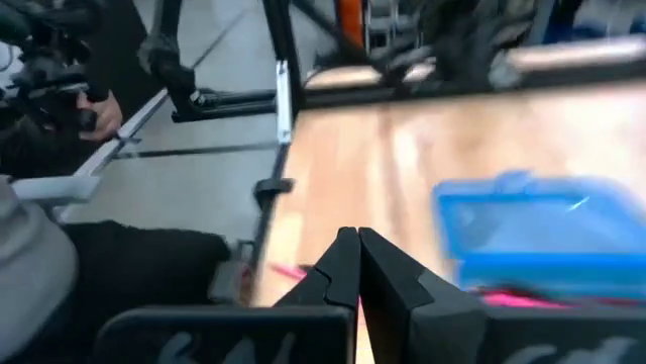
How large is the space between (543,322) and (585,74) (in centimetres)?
76.4

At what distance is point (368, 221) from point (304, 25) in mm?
378

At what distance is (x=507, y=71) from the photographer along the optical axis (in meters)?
0.614

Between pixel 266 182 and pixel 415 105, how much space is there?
0.327 meters

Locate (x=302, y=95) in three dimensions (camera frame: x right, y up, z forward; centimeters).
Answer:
(-4.5, 17.5, 65.5)

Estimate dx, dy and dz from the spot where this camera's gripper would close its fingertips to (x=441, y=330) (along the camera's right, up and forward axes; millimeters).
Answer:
(6, -2, -64)

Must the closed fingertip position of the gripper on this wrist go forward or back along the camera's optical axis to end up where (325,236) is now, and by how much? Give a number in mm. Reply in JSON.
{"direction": "forward", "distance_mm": 321}

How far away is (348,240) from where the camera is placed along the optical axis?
0.093 m

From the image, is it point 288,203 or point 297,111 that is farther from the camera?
point 297,111

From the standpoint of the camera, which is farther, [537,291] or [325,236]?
[325,236]

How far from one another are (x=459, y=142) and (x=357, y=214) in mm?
225

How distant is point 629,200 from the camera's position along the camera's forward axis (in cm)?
40.7

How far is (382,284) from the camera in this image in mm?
74

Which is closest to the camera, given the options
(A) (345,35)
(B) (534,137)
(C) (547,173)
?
(C) (547,173)

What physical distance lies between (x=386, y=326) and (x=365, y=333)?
28.7 centimetres

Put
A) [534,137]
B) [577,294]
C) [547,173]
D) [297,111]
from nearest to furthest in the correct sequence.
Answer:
[577,294] → [547,173] → [534,137] → [297,111]

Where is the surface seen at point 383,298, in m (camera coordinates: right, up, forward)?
(0.013, -0.026, 0.074)

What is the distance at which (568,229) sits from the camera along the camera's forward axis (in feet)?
1.261

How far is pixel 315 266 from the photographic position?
7.7 centimetres

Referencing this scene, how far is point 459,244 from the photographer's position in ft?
1.275

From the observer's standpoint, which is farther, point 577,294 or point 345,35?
point 345,35

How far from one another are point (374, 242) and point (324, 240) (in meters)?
0.339

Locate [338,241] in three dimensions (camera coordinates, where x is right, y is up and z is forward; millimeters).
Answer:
(4, -16, 92)

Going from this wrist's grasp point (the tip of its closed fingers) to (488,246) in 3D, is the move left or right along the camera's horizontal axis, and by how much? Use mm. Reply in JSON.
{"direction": "right", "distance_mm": 180}

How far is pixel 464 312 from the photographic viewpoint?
3.9cm

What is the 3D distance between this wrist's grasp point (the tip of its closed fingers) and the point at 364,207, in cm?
35.2

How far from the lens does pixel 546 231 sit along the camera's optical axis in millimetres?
388
